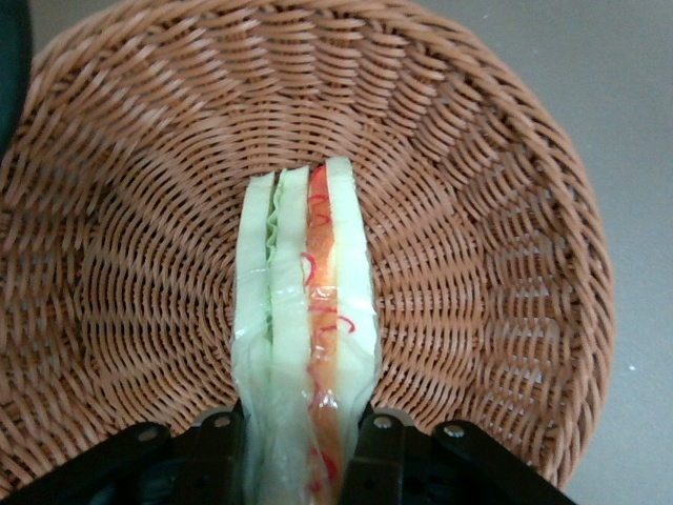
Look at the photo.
Question: Would you say the wrapped sandwich at (305, 317) is behind the reddish-brown wicker basket at (473, 210), depth-wise, from the camera's view? True or false?
Answer: false

Question: Would you say the surface at (85, 179) is behind the surface at (588, 483), depth-wise, from the camera's view? True or false?
Answer: false

Question: Would you say the surface at (383, 102) is behind the surface at (252, 339), depth-wise, from the camera's view? True or false?
Answer: true

Question: Would you say the surface at (437, 78) is behind the surface at (196, 298), depth-wise, from the camera's view? True or false?
Answer: false

Question: What's the distance to the surface at (45, 21) from the camera position? Measure in millimeters. Just the number.
Answer: 217

Question: distance the surface at (252, 339) and the surface at (196, 298)
Measure in millimeters. Just the number.
Answer: 88

Question: How far is the wrapped sandwich at (305, 317) away from the reddish-brown wicker basket at (473, 210)? Measure in millimeters. Just the number.
Answer: 115

Question: Estimate the distance that separates the surface at (383, 102) and the surface at (85, 179). Measure in millimeters. Just the number.
Answer: 151

